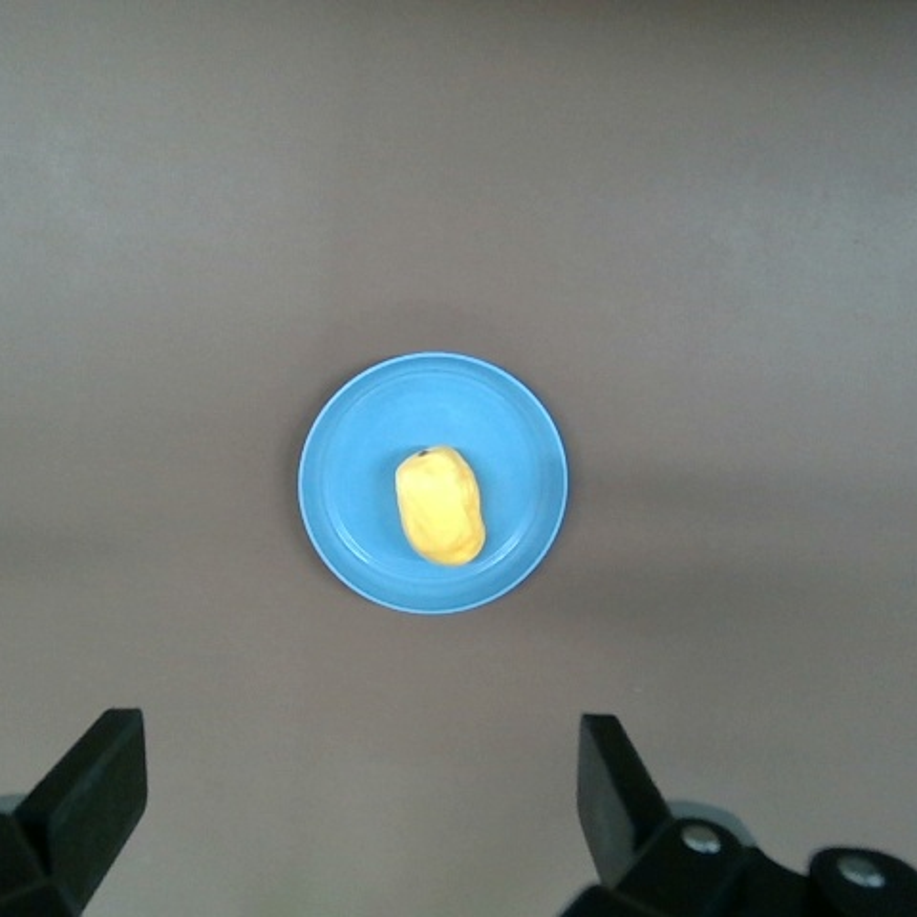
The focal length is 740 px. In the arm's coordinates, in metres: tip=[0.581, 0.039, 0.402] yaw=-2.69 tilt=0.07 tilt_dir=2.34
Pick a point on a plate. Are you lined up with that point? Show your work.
Plate: pixel (409, 402)
Going straight down, the gripper lands at: (386, 447)
Error right in the picture ≈ 0.018 m
Error up in the picture ≈ 0.035 m
Picture right, in the arm's axes = (cos(yaw), sin(yaw)) = (cos(-2.69), sin(-2.69)) = (-0.900, -0.436)
Picture up, in the arm's axes = (-sin(yaw), cos(yaw)) = (0.436, -0.900)
Move = error right · picture right + error up · picture up = 0.018 · (-0.900, -0.436) + 0.035 · (0.436, -0.900) = (-0.001, -0.039) m
Target = tip + move = (0.581, 0.039) + (-0.001, -0.039) = (0.580, 0.000) m
Distance to move = √((-0.001)² + (-0.039)²) = 0.039 m
Lined up (within 0.02 m)? 0.039 ≥ 0.02, so no
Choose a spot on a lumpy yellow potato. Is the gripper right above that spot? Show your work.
Lumpy yellow potato: pixel (436, 482)
Going straight down, the gripper lands at: (386, 447)
Error right in the picture ≈ 0.035 m
Error up in the picture ≈ -0.018 m
Picture right, in the arm's axes = (cos(yaw), sin(yaw)) = (cos(-2.69), sin(-2.69)) = (-0.900, -0.436)
Picture up, in the arm's axes = (-sin(yaw), cos(yaw)) = (0.436, -0.900)
Move = error right · picture right + error up · picture up = 0.035 · (-0.900, -0.436) + (-0.018) · (0.436, -0.900) = (-0.039, 0.001) m
Target = tip + move = (0.581, 0.039) + (-0.039, 0.001) = (0.542, 0.040) m
Distance to move = √((-0.039)² + 0.001²) = 0.039 m
Lined up (within 0.02 m)? 0.039 ≥ 0.02, so no
